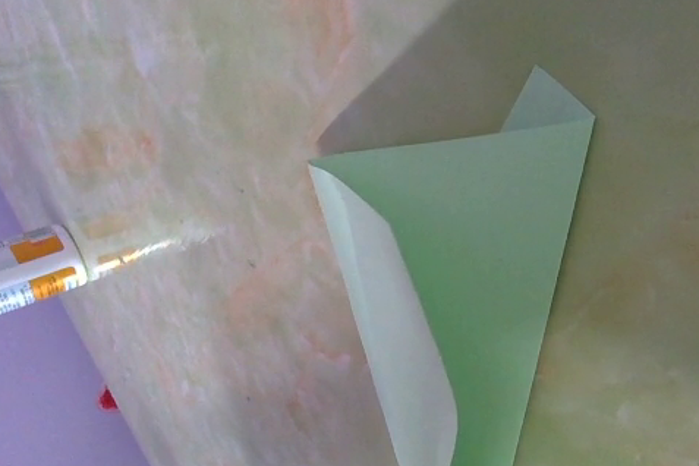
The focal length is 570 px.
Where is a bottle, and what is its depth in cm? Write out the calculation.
Pixel: (18, 274)
Endpoints: (1, 243), (24, 306)
Span in pixels = √((24 - 1)² + (306 - 243)²) = 67 px
Real span ≈ 4.8 cm
Depth = focal length · real span / span in pixels = 570 · 4.8 / 67 = 40.8 cm
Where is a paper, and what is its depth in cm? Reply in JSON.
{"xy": [494, 277], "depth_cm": 11.4}
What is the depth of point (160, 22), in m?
0.193
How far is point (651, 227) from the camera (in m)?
0.097
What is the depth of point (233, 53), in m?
0.168
